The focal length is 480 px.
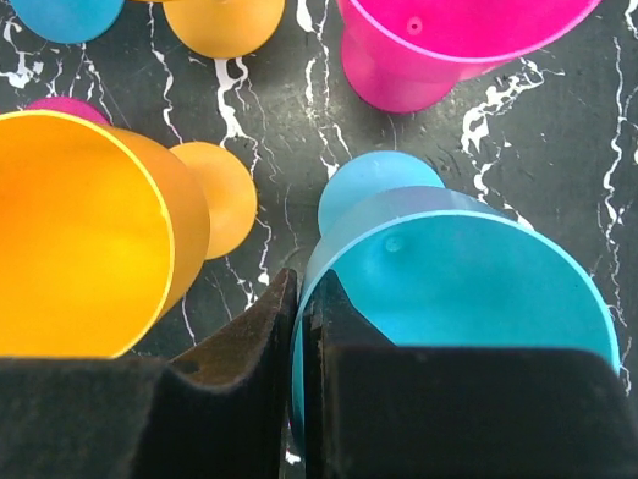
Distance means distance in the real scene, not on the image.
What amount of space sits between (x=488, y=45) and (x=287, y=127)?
0.14 metres

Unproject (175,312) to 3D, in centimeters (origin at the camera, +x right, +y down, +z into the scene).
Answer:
(-9.4, 4.7, 31.9)

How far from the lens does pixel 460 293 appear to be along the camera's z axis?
169mm

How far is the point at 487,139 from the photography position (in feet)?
0.95

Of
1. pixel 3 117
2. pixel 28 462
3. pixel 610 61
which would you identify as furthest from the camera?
pixel 610 61

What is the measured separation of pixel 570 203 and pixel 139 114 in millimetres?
274

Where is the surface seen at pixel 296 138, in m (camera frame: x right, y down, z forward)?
(-0.014, -0.063, 0.297)

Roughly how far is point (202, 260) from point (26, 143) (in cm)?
7.0

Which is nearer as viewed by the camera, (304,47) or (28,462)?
(28,462)

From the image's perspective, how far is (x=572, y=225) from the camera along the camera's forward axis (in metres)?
0.30

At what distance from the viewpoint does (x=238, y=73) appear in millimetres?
292

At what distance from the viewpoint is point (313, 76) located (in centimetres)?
29.0

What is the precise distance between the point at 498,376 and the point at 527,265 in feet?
0.34

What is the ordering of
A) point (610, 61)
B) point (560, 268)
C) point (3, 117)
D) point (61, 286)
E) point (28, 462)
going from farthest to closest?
point (610, 61)
point (61, 286)
point (3, 117)
point (560, 268)
point (28, 462)

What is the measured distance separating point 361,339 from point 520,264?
66 mm

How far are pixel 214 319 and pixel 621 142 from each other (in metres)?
0.28

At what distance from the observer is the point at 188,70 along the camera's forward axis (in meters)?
0.29

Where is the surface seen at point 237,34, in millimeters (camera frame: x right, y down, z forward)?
(-49, -123, 285)

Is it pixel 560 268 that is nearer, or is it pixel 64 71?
pixel 560 268

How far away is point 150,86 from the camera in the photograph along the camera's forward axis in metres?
0.30

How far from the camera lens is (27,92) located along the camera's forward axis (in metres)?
0.30

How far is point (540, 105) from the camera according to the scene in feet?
0.94

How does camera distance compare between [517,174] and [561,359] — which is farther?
[517,174]
